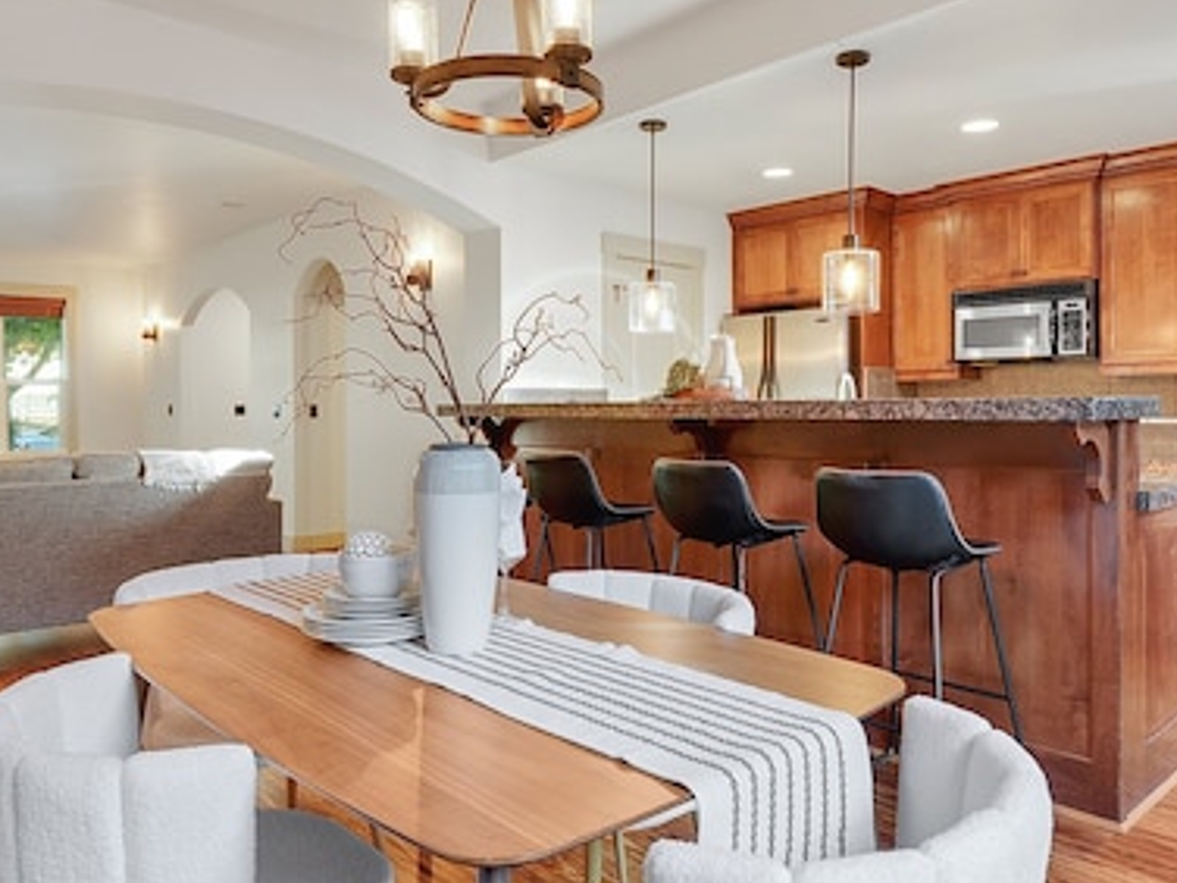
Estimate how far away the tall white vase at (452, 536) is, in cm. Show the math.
Opposite edges: (458, 443), (458, 656)
True span ~ 34.4 cm
Apparent span = 656 - 443 = 213 px
Focal length ~ 940 px
Depth = focal length * true span / apparent span = 940 * 34.4 / 213 = 151.8 cm
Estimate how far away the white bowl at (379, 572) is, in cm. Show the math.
Opposite edges: (339, 575), (410, 575)
True span ~ 13.1 cm
Apparent span = 410 - 339 = 71 px
Depth = focal length * true span / apparent span = 940 * 13.1 / 71 = 173.4 cm
